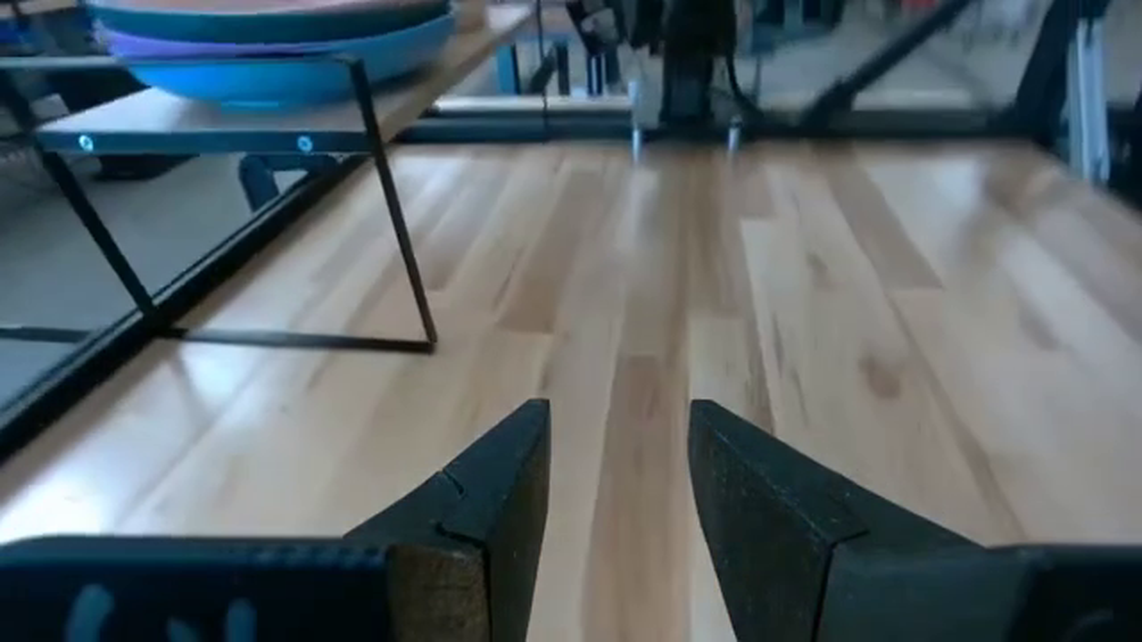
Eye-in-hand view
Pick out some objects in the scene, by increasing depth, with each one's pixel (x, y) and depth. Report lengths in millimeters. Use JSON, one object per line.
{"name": "purple plate", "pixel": [120, 45], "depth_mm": 280}
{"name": "blue plate", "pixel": [389, 56], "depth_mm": 311}

